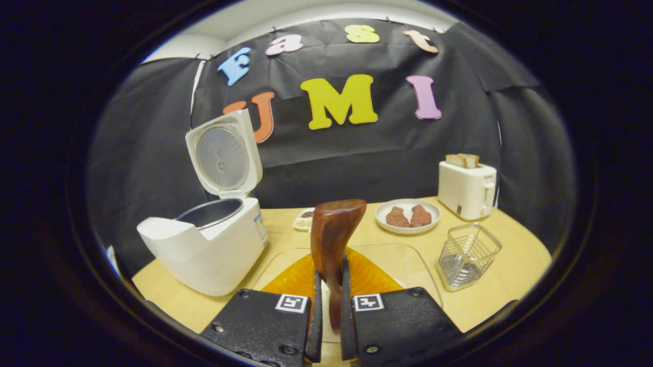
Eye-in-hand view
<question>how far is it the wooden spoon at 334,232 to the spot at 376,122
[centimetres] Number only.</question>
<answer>78.8</answer>
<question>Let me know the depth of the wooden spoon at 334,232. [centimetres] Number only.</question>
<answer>8.9</answer>
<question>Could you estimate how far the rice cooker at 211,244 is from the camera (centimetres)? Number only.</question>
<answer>19.2</answer>
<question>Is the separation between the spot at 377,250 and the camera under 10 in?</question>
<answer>nope</answer>
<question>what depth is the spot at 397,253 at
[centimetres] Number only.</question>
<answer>32.7</answer>
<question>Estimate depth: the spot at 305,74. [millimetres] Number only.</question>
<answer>660</answer>
